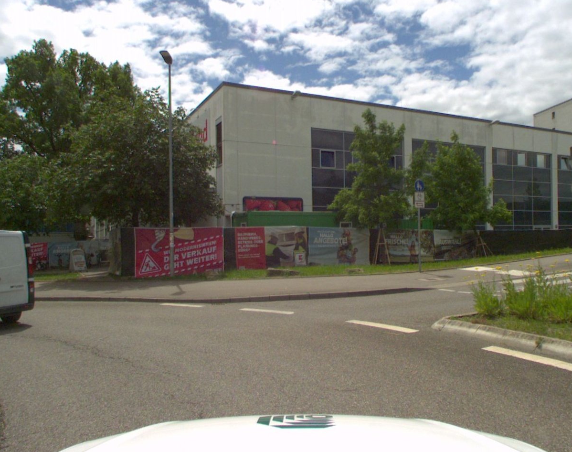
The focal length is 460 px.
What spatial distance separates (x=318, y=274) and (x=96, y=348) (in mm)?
10976

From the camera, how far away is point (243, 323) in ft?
28.1

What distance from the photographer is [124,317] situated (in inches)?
391

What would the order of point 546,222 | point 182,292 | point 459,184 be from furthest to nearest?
point 546,222 > point 459,184 > point 182,292

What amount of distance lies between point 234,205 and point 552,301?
2041 cm

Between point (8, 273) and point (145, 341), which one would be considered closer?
point (145, 341)

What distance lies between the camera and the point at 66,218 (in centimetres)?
1972

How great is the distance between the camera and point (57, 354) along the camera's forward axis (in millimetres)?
6715

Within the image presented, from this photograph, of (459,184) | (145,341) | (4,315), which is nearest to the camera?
(145,341)

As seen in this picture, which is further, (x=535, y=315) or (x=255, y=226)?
(x=255, y=226)

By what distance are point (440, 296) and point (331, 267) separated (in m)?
8.30

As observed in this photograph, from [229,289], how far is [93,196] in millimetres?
6528

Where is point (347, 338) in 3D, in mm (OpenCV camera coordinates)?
(924, 1680, 6969)

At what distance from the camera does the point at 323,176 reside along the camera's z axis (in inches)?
1144

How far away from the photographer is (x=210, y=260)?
62.4 feet

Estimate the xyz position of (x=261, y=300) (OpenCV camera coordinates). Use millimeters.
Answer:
(-632, 1895, 11768)

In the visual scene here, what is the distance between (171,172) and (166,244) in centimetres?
296

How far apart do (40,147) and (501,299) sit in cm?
3570

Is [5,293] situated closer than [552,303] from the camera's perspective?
No

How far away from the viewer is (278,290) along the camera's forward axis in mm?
12776

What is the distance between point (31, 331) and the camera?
861 cm

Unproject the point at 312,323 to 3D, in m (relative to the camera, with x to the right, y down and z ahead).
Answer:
(0.46, 1.75, 8.37)

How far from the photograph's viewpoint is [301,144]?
92.9 ft
